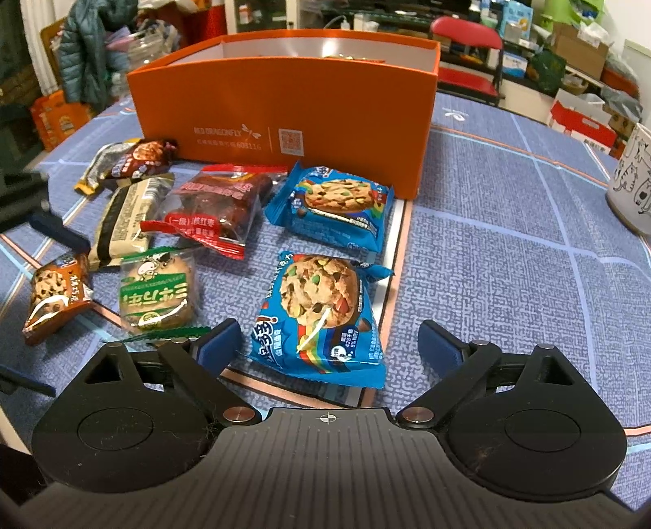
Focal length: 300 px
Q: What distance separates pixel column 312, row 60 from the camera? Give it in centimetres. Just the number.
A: 16.6
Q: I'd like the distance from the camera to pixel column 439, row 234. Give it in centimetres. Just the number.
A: 20.8
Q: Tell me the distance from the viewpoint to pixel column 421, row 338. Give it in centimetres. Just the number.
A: 13.1
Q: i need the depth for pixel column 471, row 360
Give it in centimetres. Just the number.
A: 8.0
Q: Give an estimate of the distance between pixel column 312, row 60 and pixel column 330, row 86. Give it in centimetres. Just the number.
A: 2.2
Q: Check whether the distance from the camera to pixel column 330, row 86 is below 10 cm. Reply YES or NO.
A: NO
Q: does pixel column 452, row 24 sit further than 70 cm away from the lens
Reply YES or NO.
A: YES
